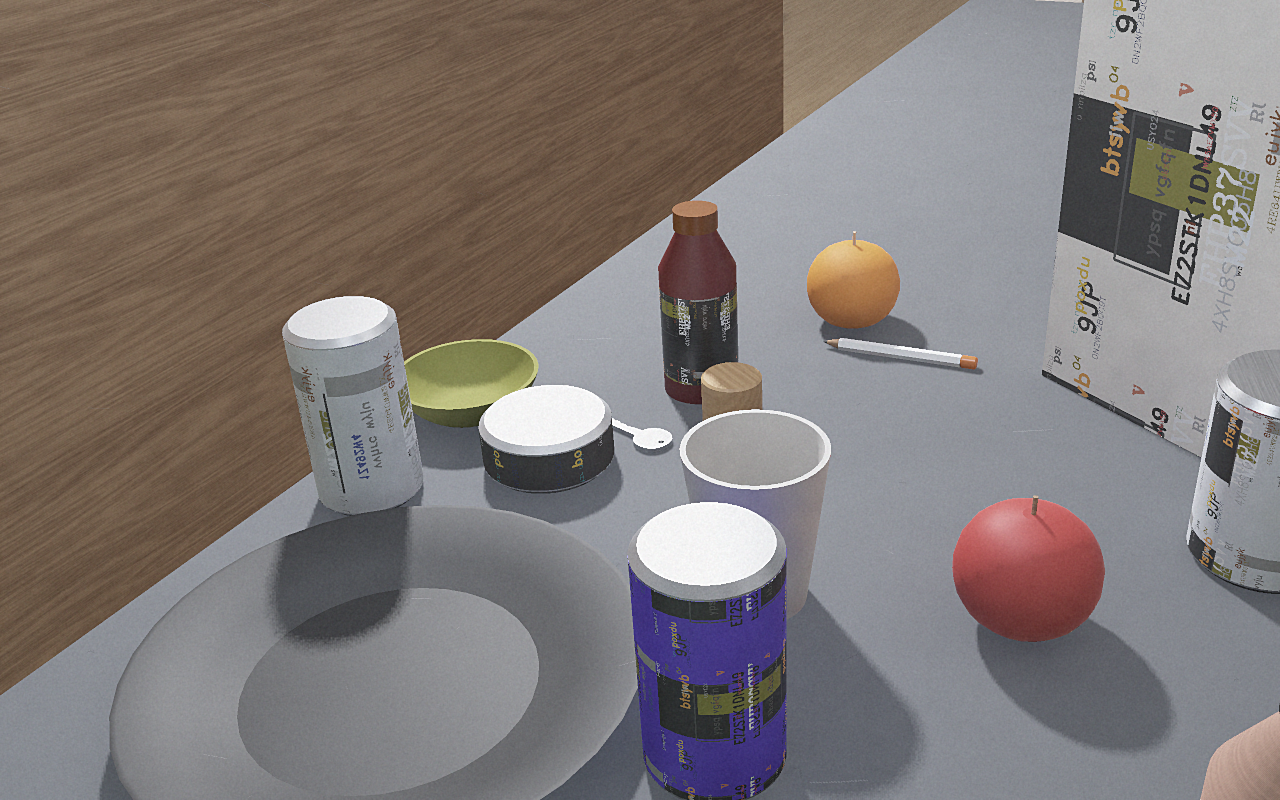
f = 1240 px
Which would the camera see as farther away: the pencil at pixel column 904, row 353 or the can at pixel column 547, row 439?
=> the pencil
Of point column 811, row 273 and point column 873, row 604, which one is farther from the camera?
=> point column 811, row 273
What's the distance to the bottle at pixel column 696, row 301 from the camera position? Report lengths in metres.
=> ~0.822 metres
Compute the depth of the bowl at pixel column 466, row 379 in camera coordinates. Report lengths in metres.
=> ~0.896 metres
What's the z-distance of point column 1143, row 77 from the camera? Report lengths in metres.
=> ~0.721 metres
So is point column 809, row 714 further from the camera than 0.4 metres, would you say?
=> yep
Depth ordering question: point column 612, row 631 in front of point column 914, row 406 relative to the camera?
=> yep
